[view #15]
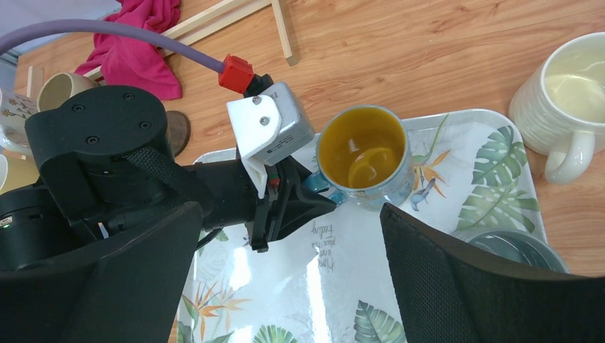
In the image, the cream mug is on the right.
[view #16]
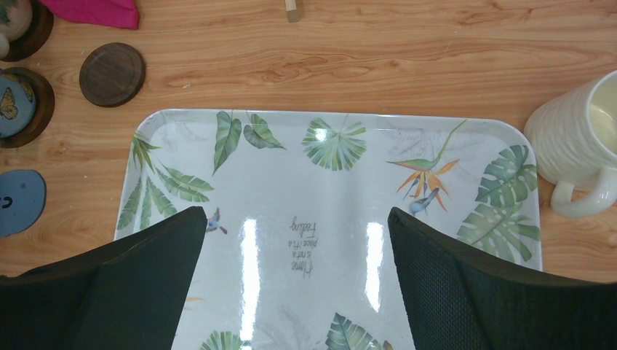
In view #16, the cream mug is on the right.
